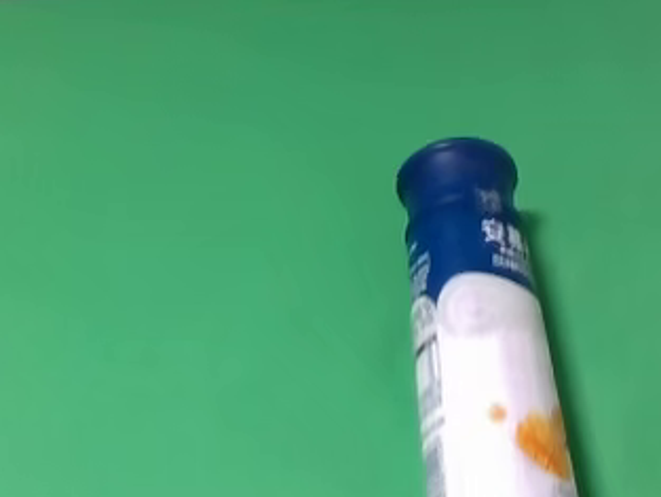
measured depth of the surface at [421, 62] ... 25 in
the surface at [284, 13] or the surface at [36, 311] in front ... The surface at [36, 311]
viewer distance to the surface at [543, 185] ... 22 in
